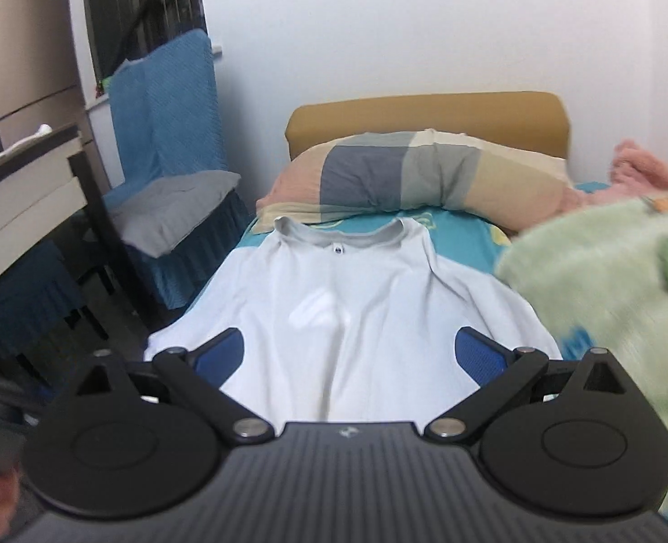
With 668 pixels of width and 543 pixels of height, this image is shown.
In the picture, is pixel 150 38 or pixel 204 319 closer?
pixel 204 319

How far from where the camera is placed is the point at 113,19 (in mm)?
1138

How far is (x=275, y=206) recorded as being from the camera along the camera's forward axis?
72.6cm

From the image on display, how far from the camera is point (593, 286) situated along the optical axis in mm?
268

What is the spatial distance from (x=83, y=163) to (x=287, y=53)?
768mm

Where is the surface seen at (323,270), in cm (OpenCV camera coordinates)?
(-1.7, -0.1, 50.7)

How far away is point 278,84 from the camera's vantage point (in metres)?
1.061

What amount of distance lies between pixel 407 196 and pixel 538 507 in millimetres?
649

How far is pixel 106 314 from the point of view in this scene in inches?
48.34

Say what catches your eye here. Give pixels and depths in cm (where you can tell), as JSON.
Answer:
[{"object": "teal bed sheet", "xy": [461, 237], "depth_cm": 56.0}, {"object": "white T-shirt", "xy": [344, 296], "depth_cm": 46.2}, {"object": "desk", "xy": [32, 178]}, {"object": "patchwork pillow", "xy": [416, 178], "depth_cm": 62.5}, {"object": "green fleece blanket", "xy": [616, 287], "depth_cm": 24.3}, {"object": "grey cushion", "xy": [177, 206], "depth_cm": 88.2}]

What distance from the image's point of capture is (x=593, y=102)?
2.278ft

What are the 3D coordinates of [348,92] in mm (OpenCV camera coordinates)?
(45, -592, 999)

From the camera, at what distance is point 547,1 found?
22.27 inches

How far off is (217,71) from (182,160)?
403mm

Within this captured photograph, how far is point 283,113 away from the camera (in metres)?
1.124

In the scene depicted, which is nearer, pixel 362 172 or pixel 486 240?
pixel 486 240

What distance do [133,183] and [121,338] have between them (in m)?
0.667

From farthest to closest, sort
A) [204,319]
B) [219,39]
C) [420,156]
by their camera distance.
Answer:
[219,39] > [420,156] > [204,319]
